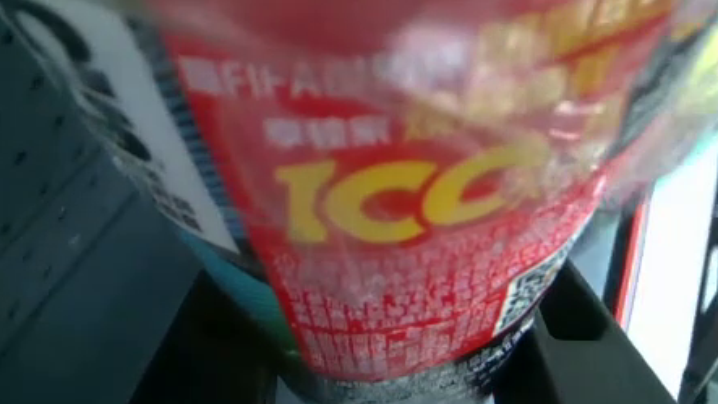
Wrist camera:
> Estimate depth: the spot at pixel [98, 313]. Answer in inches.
The depth is 10.9 inches.
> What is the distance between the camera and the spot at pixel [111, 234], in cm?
Somewhere near 30.2 centimeters.
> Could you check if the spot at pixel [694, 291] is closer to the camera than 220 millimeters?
No.
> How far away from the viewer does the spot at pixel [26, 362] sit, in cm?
Depth: 26.0 centimeters.
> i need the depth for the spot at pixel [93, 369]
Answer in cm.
About 26.2 centimeters from the camera.
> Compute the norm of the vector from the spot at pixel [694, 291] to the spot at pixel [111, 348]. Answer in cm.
~50.0 centimeters
